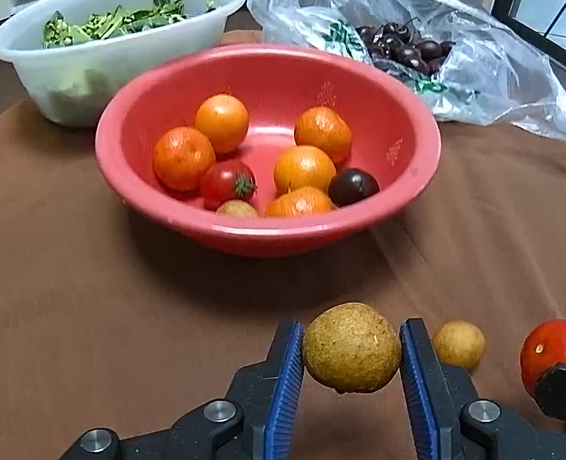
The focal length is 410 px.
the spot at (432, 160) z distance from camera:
20.1 centimeters
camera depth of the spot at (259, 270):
22.2 centimeters
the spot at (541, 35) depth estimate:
205.0 centimeters
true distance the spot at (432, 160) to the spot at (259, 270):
10.8 centimeters
